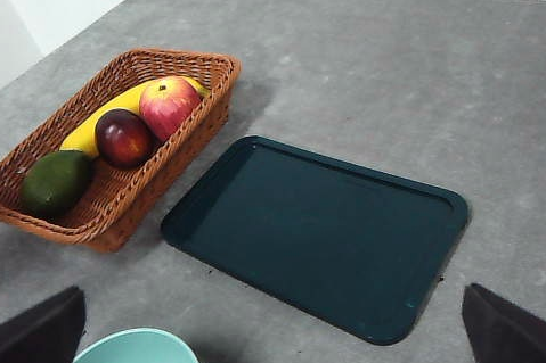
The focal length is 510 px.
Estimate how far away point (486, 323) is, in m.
0.109
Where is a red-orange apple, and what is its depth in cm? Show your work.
Location: (170, 108)
Edges: (147, 124), (186, 82)
Size in pixels = sqrt((186 - 147)^2 + (124 - 82)^2) = 57 px
True size ≈ 6.6 cm
Distance = focal length * true size / size in pixels = 510 * 6.6 / 57 = 59.1 cm
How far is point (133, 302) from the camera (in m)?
0.476
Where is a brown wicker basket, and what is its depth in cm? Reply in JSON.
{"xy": [198, 66], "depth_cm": 65.5}
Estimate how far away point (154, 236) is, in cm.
53.0
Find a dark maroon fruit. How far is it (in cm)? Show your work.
Location: (124, 138)
Edges: (100, 153), (144, 124)
Size in pixels = sqrt((144 - 100)^2 + (153 - 124)^2) = 53 px
True size ≈ 5.8 cm
Distance = focal length * true size / size in pixels = 510 * 5.8 / 53 = 55.8 cm
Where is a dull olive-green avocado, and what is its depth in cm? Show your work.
Location: (55, 181)
Edges: (31, 167), (79, 198)
Size in pixels = sqrt((79 - 31)^2 + (198 - 167)^2) = 57 px
True size ≈ 6.0 cm
Distance = focal length * true size / size in pixels = 510 * 6.0 / 57 = 53.7 cm
